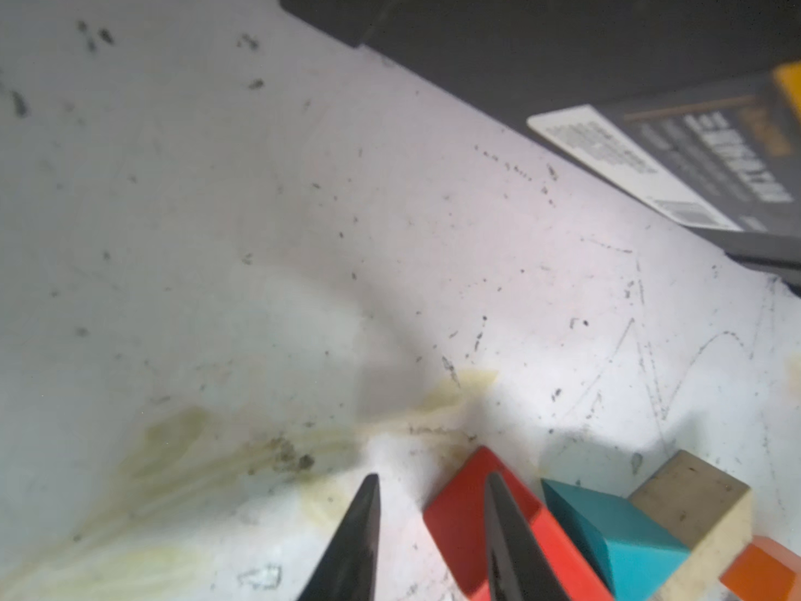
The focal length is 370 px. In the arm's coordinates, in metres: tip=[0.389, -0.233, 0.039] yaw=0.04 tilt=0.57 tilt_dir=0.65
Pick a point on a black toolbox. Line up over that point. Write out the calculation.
Black toolbox: pixel (654, 36)
Where the gripper would land: (407, 458)
Gap right in the picture ≈ 0.012 m
Gap up in the picture ≈ 0.088 m
Picture right, in the arm's axes = (cos(yaw), sin(yaw)) = (cos(0.04), sin(0.04)) = (0.999, 0.040)
Picture up, in the arm's axes = (-sin(yaw), cos(yaw)) = (-0.040, 0.999)
Move = gap right × picture right + gap up × picture up = 0.012 × (0.999, 0.040) + 0.088 × (-0.040, 0.999) = (0.008, 0.088) m
Target = tip + move = (0.389, -0.233) + (0.008, 0.088) = (0.397, -0.145) m
Length of the move = √(0.008² + 0.088²) = 0.088 m
Already lined up (within 0.02 m)? 0.088 ≥ 0.02, so no
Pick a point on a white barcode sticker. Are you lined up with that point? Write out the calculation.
White barcode sticker: pixel (626, 167)
Where the gripper would land: (407, 458)
Gap right in the picture ≈ 0.052 m
Gap up in the picture ≈ 0.079 m
Picture right, in the arm's axes = (cos(yaw), sin(yaw)) = (cos(0.04), sin(0.04)) = (0.999, 0.040)
Picture up, in the arm's axes = (-sin(yaw), cos(yaw)) = (-0.040, 0.999)
Move = gap right × picture right + gap up × picture up = 0.052 × (0.999, 0.040) + 0.079 × (-0.040, 0.999) = (0.049, 0.081) m
Target = tip + move = (0.389, -0.233) + (0.049, 0.081) = (0.438, -0.152) m
Length of the move = √(0.049² + 0.081²) = 0.095 m
Lined up (within 0.02 m)? 0.095 ≥ 0.02, so no
